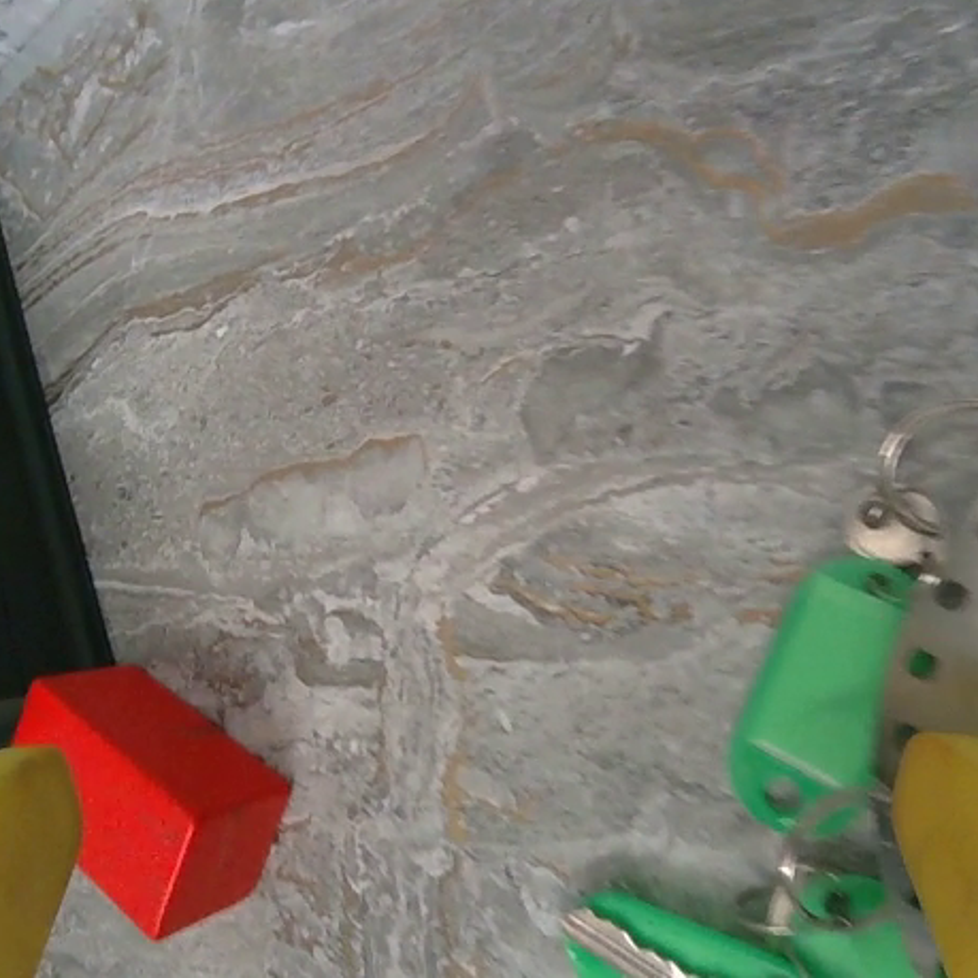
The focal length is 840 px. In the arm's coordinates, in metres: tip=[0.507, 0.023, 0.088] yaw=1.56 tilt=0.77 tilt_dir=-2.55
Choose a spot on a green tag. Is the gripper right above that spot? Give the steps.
Green tag: at (804, 738)
Where the gripper would land: (666, 712)
Error right in the image ≈ 0.024 m
Error up in the image ≈ -0.004 m
Image right, in the arm's axes = (cos(yaw), sin(yaw)) = (cos(1.56), sin(1.56)) = (0.011, 1.000)
Image up, in the arm's axes = (-sin(yaw), cos(yaw)) = (-1.000, 0.011)
Move = error right × image right + error up × image up = 0.024 × (0.011, 1.000) + (-0.004) × (-1.000, 0.011) = (0.004, 0.024) m
Goal = tip + move = (0.507, 0.023) + (0.004, 0.024) = (0.511, 0.047) m
Distance to move = √(0.004² + 0.024²) = 0.024 m
Lined up (within 0.02 m)? 0.024 ≥ 0.02, so no
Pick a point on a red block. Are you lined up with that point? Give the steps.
Red block: at (184, 808)
Where the gripper would land: (666, 712)
Error right in the image ≈ -0.091 m
Error up in the image ≈ -0.019 m
Image right, in the arm's axes = (cos(yaw), sin(yaw)) = (cos(1.56), sin(1.56)) = (0.011, 1.000)
Image up, in the arm's axes = (-sin(yaw), cos(yaw)) = (-1.000, 0.011)
Move = error right × image right + error up × image up = -0.091 × (0.011, 1.000) + (-0.019) × (-1.000, 0.011) = (0.018, -0.091) m
Goal = tip + move = (0.507, 0.023) + (0.018, -0.091) = (0.525, -0.068) m
Distance to move = √(0.018² + (-0.091)²) = 0.093 m
Lined up (within 0.02 m)? 0.093 ≥ 0.02, so no
